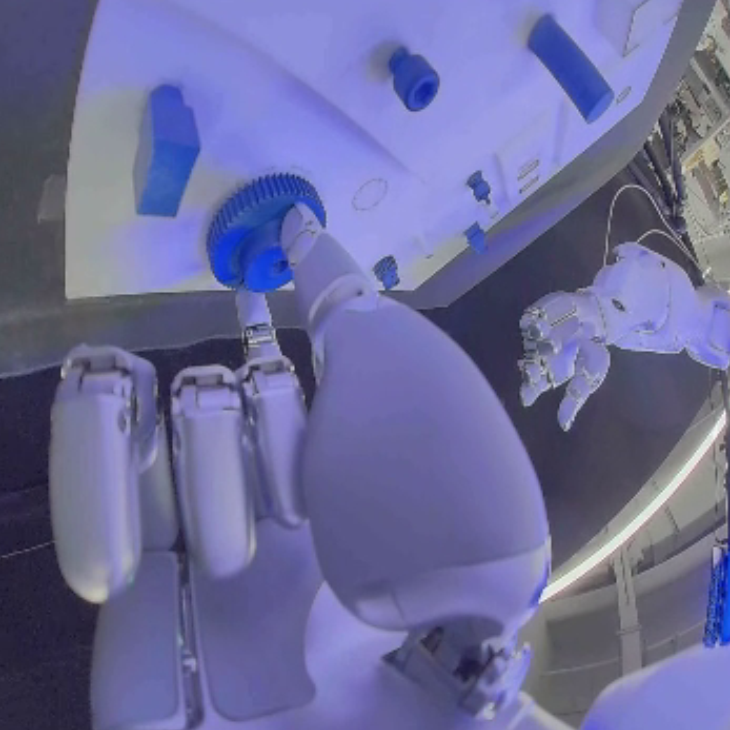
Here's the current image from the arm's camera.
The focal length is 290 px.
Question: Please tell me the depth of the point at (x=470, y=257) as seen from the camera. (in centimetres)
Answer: ~42 centimetres

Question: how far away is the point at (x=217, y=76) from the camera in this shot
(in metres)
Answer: ~0.06 metres

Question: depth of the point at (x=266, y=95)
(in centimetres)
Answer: ~7 centimetres

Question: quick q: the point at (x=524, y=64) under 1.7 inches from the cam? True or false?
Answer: false

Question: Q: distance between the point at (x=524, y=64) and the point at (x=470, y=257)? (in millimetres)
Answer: ~346 millimetres

